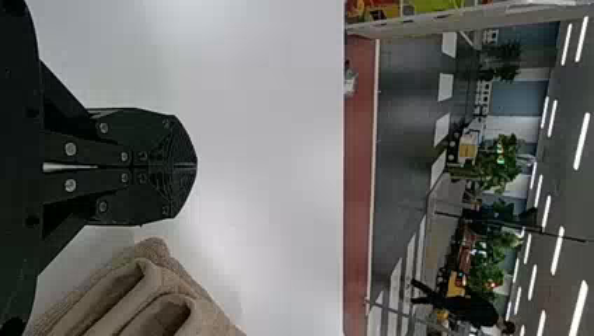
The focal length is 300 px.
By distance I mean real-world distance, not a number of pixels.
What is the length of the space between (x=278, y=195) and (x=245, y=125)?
11.6cm

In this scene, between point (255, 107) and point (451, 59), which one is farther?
point (451, 59)

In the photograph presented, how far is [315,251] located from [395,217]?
163.86 inches

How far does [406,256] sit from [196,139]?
223.76 inches

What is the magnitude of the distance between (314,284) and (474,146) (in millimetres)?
9257

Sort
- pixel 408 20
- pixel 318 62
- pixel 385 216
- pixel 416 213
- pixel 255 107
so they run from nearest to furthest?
pixel 255 107
pixel 318 62
pixel 408 20
pixel 385 216
pixel 416 213

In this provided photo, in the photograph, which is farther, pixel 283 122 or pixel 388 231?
pixel 388 231

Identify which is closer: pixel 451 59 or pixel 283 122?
pixel 283 122

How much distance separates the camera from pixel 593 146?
6.079 m

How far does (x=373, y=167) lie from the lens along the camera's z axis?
132.03 inches

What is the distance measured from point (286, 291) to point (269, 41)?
0.358 meters

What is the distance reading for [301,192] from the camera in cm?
46.4

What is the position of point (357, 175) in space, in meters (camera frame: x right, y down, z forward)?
(0.601, 0.089, 3.008)

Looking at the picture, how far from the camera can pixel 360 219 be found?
323.6 cm

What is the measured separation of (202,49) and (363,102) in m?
2.774

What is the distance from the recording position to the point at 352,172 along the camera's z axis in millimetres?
2886

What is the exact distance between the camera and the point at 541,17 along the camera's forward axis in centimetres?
200.4

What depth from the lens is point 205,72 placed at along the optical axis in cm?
29.0

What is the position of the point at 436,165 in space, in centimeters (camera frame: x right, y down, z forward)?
(317.4, -1.9, 689.6)

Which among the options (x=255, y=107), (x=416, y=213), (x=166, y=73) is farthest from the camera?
(x=416, y=213)

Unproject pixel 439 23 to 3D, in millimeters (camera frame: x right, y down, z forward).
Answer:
(991, -1004, 2099)

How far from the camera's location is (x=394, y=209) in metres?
4.296

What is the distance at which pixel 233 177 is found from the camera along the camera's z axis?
34.4 cm
